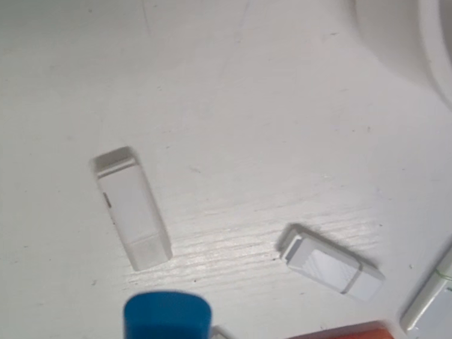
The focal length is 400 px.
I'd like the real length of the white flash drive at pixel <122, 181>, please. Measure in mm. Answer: 58 mm
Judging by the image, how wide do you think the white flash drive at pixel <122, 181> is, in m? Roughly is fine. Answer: 0.02 m
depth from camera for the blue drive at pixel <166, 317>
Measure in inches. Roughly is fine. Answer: 3 in
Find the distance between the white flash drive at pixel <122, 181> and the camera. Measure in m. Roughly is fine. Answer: 0.19 m
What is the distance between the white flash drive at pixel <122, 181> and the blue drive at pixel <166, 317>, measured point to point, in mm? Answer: 108 mm
